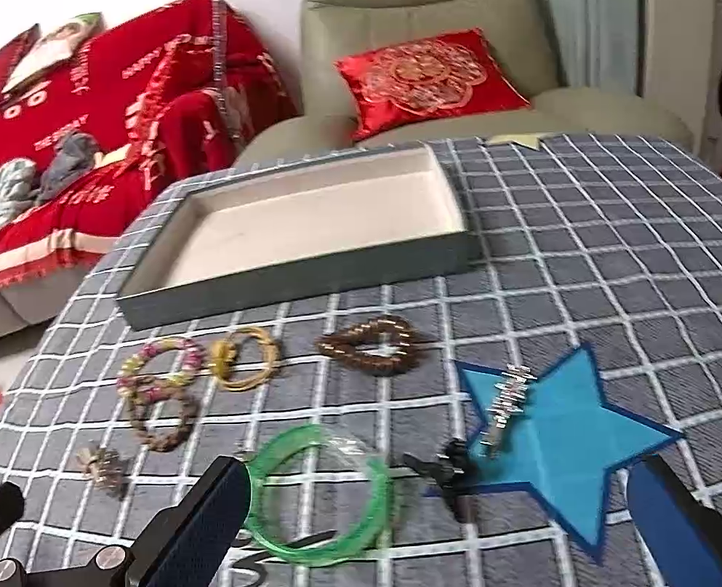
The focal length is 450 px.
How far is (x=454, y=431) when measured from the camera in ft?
0.723

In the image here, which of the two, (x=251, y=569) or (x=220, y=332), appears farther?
(x=220, y=332)

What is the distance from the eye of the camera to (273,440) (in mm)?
226

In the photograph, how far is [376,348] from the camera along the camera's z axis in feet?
0.922

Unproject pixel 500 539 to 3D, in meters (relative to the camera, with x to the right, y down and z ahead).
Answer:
(0.058, 0.108, 0.168)

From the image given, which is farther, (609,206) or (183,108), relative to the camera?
(183,108)

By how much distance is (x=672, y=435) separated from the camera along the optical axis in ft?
0.599

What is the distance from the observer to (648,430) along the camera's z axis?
0.189 m

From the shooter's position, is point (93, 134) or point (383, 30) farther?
point (93, 134)

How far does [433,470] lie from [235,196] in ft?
1.363

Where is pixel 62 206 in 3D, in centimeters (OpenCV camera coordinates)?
(-92.2, -28.1, 112.6)

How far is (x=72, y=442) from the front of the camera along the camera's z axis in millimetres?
268

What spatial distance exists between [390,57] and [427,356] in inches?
40.91

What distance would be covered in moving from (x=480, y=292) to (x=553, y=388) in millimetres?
98

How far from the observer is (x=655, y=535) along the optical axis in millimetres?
71

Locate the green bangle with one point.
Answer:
(322, 500)

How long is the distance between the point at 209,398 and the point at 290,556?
0.129 meters

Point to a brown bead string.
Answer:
(373, 343)

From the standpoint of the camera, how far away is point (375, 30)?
1.191 m
